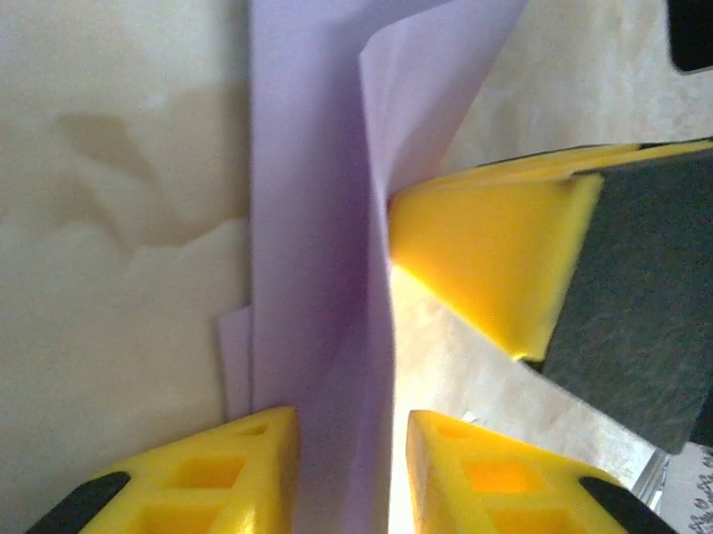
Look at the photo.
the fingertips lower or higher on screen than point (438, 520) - Higher
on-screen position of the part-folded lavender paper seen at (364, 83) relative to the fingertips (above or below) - Above
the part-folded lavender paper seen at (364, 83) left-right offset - Right by 0.2 centimetres
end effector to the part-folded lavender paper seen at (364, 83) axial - 3.2 centimetres
